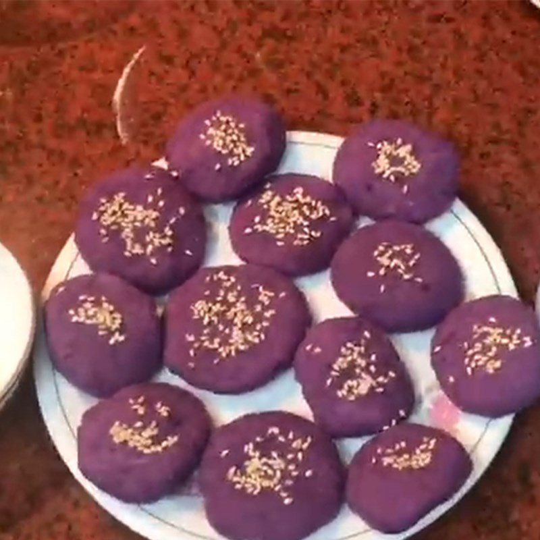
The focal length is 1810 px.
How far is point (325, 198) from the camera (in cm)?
83.9
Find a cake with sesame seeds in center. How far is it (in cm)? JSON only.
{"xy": [233, 328], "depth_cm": 81.1}
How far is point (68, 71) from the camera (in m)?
0.928
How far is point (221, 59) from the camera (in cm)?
92.8
